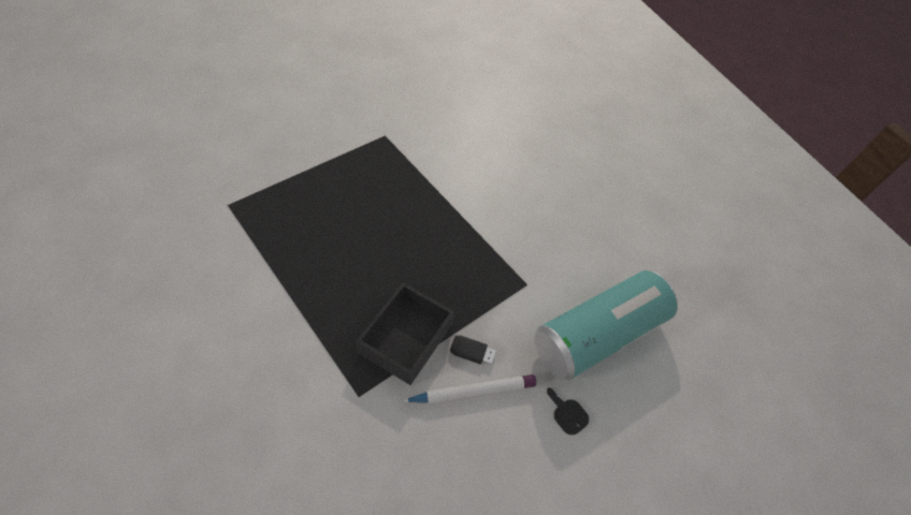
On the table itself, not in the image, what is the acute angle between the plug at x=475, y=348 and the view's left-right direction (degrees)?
19
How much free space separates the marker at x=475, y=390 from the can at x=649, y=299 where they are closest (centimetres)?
1.5
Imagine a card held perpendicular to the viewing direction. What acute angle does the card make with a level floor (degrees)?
35
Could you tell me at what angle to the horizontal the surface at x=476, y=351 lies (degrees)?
1
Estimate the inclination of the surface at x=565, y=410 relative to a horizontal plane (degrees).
0
